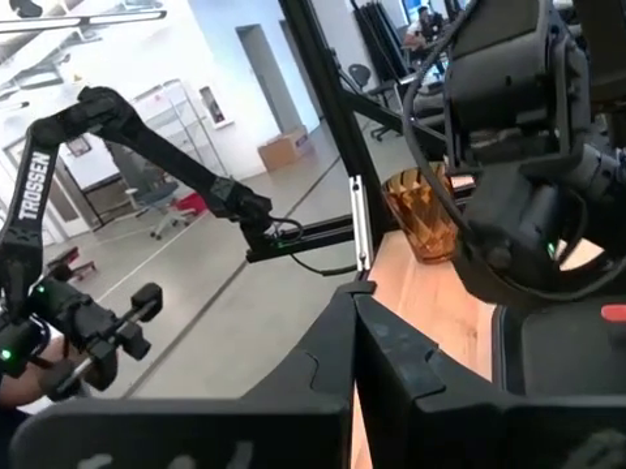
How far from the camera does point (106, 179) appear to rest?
17.830 feet

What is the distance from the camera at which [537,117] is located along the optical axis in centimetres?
23.8

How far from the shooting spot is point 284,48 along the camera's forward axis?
5.56m

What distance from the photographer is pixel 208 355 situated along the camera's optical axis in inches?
87.09

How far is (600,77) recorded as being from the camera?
1.631 ft

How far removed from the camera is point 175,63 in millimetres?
4942

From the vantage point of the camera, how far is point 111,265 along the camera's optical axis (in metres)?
4.53

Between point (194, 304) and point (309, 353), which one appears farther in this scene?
point (194, 304)

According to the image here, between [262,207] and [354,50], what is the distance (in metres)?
4.72

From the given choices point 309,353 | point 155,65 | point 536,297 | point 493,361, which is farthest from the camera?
point 155,65

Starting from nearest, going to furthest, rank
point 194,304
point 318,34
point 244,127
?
point 318,34
point 194,304
point 244,127

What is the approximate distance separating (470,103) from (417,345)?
22.0cm

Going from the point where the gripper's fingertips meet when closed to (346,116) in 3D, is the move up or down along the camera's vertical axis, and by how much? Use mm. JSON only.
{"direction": "up", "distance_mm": 195}

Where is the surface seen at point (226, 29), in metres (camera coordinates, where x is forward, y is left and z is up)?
(5.170, 1.061, 2.515)

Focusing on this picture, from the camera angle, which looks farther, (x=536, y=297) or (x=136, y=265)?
(x=136, y=265)

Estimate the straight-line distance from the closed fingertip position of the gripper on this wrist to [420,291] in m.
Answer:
0.43

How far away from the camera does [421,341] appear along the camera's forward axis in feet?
0.25

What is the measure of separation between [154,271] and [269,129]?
2540mm

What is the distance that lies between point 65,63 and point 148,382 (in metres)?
4.10

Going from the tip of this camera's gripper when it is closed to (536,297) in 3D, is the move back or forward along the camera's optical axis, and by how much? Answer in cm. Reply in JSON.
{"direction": "forward", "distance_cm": 14.6}

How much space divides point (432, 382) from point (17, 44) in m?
5.67

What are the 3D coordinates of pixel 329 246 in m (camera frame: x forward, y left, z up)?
(0.766, -0.030, -0.022)

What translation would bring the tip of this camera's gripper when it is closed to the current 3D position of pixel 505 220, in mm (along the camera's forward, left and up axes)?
(128, -98, 27)

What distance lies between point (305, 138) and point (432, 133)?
5054mm

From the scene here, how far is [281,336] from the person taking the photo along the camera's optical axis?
2.08 metres

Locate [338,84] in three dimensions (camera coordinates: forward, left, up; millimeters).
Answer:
(612, -37, 218)

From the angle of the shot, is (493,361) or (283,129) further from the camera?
(283,129)
